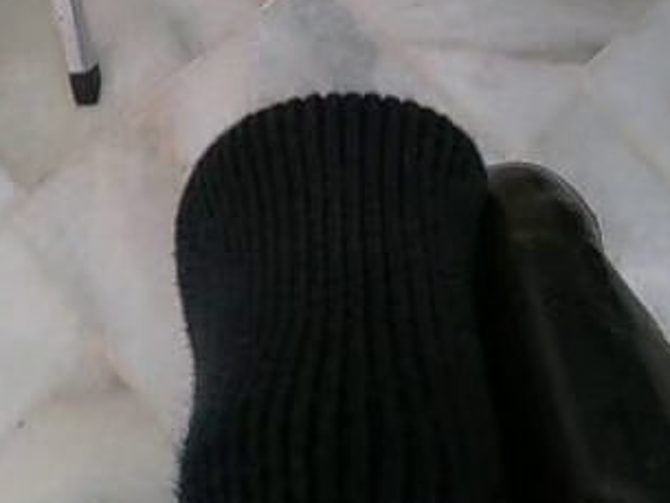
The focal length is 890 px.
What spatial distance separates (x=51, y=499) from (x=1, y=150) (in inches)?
12.13

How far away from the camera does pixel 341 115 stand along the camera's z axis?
7.5 centimetres

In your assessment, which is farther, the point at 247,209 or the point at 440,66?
the point at 440,66

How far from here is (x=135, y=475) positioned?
704 millimetres

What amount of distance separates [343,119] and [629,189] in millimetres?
690

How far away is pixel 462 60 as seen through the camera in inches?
30.25

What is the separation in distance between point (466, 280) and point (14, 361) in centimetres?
72.6

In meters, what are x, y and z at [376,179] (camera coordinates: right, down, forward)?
(0.003, -0.006, 0.073)

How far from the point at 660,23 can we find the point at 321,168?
2.516 feet

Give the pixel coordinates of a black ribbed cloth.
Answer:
[330, 367]

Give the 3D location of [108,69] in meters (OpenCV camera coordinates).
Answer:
(-0.211, -0.170, 0.804)

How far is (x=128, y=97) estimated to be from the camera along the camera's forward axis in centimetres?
79.4

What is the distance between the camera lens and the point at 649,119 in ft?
2.416

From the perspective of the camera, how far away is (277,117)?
0.253ft

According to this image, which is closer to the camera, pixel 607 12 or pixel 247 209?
pixel 247 209

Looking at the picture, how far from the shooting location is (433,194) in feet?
0.244

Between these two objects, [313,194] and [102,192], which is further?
[102,192]

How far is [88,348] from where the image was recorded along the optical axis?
735mm
